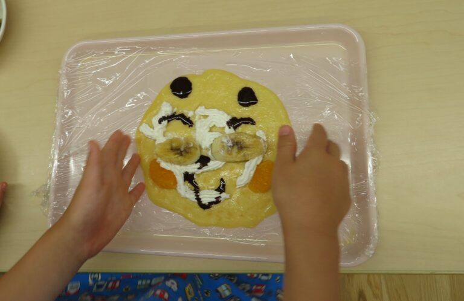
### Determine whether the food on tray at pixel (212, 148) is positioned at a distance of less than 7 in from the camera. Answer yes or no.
No

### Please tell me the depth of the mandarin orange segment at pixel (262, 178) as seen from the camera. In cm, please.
About 40.9 cm from the camera.

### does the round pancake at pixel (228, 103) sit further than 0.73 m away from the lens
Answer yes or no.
No

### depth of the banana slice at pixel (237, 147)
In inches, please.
15.9 in from the camera.

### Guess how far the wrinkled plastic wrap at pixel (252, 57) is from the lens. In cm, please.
The camera is 43.2 cm from the wrinkled plastic wrap at pixel (252, 57).

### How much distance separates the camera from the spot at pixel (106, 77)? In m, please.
Maybe 0.450 m.

